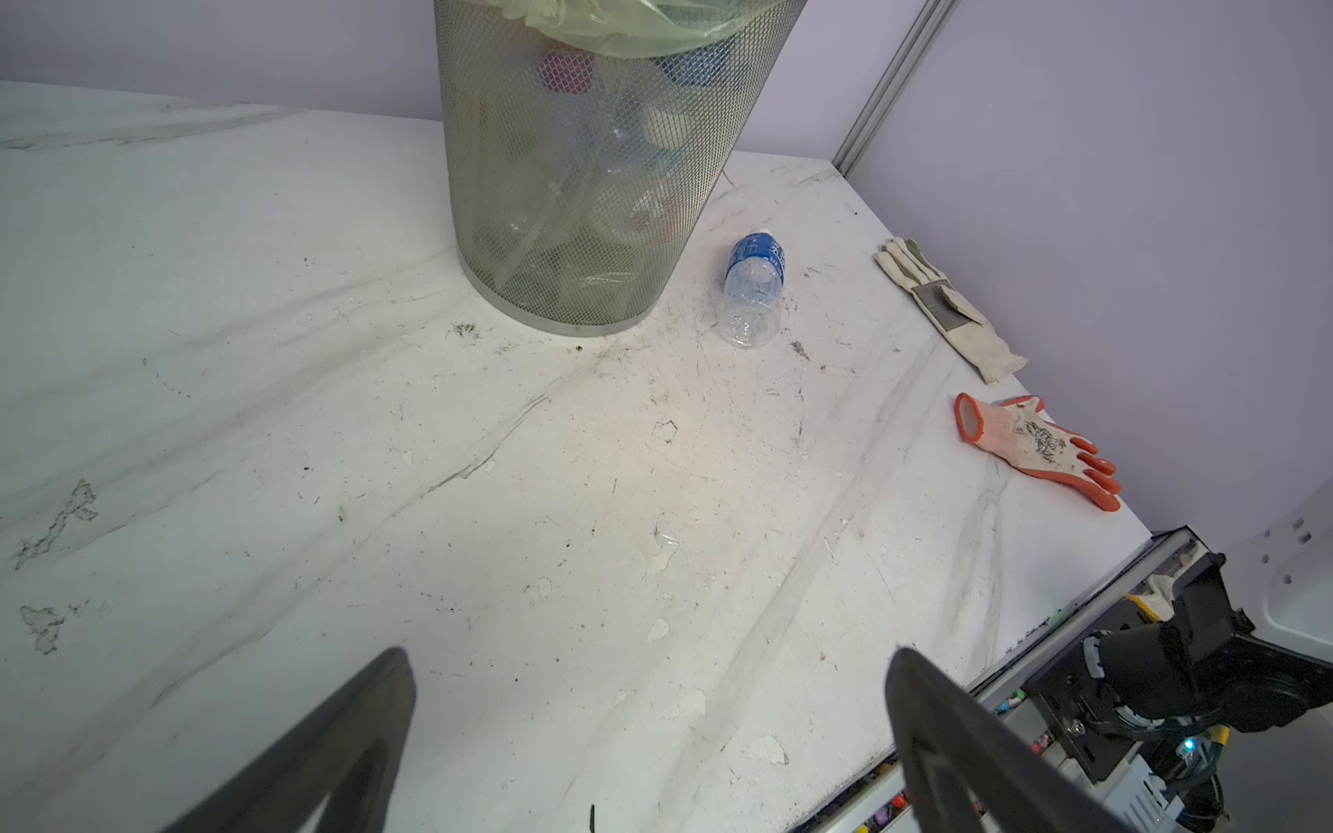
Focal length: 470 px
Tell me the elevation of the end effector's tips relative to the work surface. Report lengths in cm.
The drop is 22.7 centimeters.

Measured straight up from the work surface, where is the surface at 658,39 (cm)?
It's 24.3 centimeters up.

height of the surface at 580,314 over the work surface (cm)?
It's 2.9 centimeters up.

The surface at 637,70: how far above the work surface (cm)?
Its height is 22.1 centimeters.

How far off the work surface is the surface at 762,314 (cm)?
It's 4.0 centimeters up.

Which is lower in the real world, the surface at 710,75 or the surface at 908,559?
The surface at 908,559 is lower.

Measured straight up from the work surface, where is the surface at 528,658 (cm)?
It's 0.0 centimeters up.

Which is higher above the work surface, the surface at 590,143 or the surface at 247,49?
It's the surface at 590,143.

